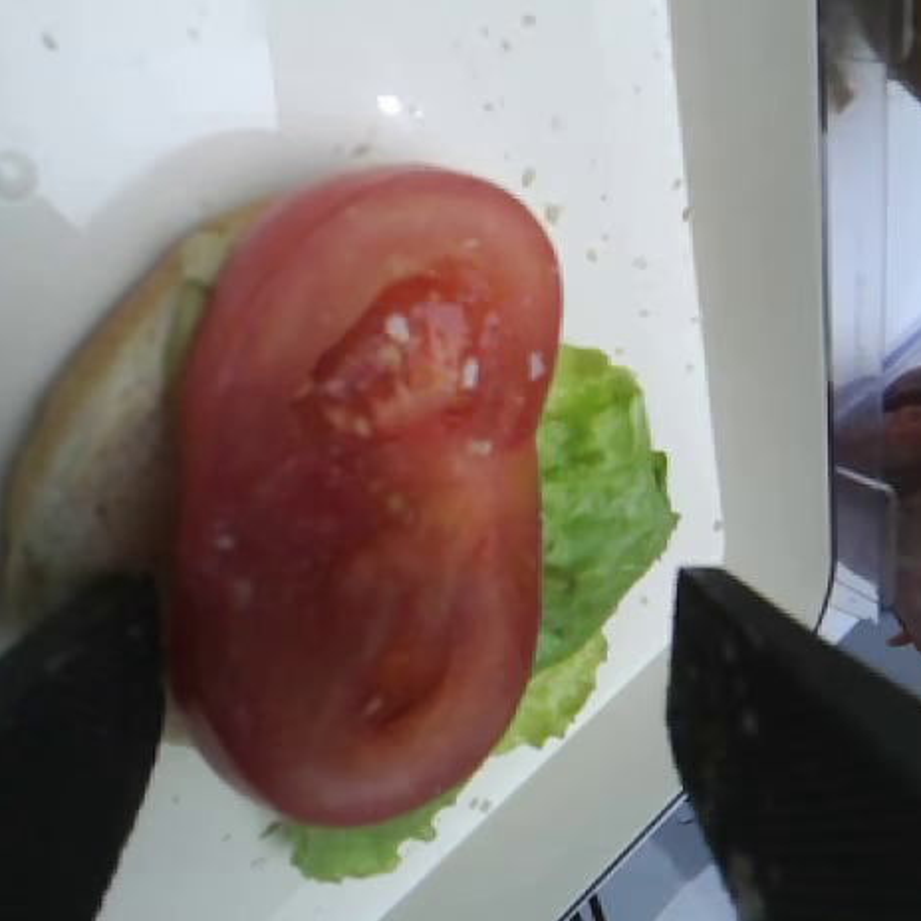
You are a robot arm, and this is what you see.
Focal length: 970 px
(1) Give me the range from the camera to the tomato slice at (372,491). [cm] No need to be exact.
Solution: About 13 cm from the camera.
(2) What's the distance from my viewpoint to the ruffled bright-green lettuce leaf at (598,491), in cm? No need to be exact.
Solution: Somewhere near 17 cm.
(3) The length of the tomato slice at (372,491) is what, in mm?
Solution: About 89 mm, I think.
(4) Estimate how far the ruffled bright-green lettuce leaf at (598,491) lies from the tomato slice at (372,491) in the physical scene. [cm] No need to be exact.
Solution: My estimate is 5 cm.
